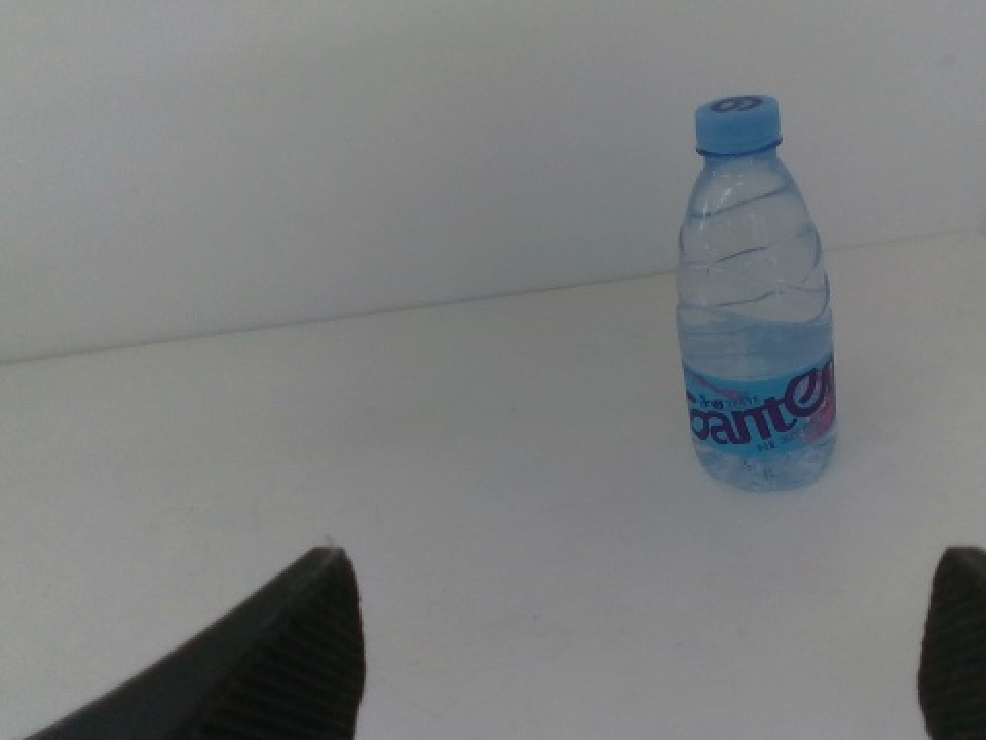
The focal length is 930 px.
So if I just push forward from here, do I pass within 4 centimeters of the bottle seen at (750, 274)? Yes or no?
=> No
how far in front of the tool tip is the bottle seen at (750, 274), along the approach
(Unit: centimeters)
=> 25.7 centimeters
